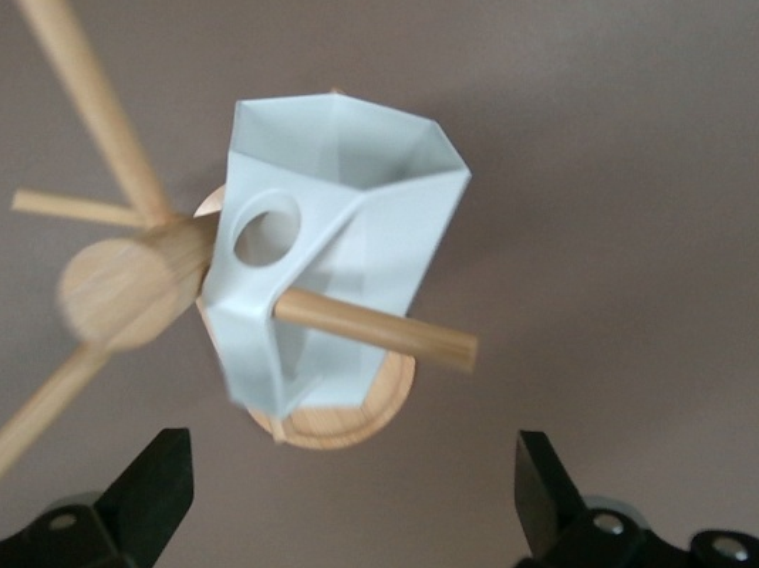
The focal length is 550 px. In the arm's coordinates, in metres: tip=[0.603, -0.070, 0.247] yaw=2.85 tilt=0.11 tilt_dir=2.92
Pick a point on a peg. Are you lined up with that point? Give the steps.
Peg: pixel (393, 334)
Going straight down, the gripper lands at: (347, 407)
Error right in the image ≈ 0.011 m
Error up in the image ≈ 0.043 m
Image right, in the arm's axes = (cos(yaw), sin(yaw)) = (cos(2.85), sin(2.85)) = (-0.958, 0.287)
Image up, in the arm's axes = (-sin(yaw), cos(yaw)) = (-0.287, -0.958)
Move = error right × image right + error up × image up = 0.011 × (-0.958, 0.287) + 0.043 × (-0.287, -0.958) = (-0.023, -0.038) m
Target = tip + move = (0.603, -0.070) + (-0.023, -0.038) = (0.580, -0.108) m
Length of the move = √((-0.023)² + (-0.038)²) = 0.044 m
Lined up (within 0.02 m)? 0.044 ≥ 0.02, so no
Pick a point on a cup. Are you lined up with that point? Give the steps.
Cup: pixel (340, 227)
Going straight down, the gripper lands at: (347, 407)
Error right in the image ≈ -0.001 m
Error up in the image ≈ 0.071 m
Image right, in the arm's axes = (cos(yaw), sin(yaw)) = (cos(2.85), sin(2.85)) = (-0.958, 0.287)
Image up, in the arm's axes = (-sin(yaw), cos(yaw)) = (-0.287, -0.958)
Move = error right × image right + error up × image up = -0.001 × (-0.958, 0.287) + 0.071 × (-0.287, -0.958) = (-0.019, -0.068) m
Target = tip + move = (0.603, -0.070) + (-0.019, -0.068) = (0.584, -0.138) m
Length of the move = √((-0.019)² + (-0.068)²) = 0.071 m
Lined up (within 0.02 m)? 0.071 ≥ 0.02, so no
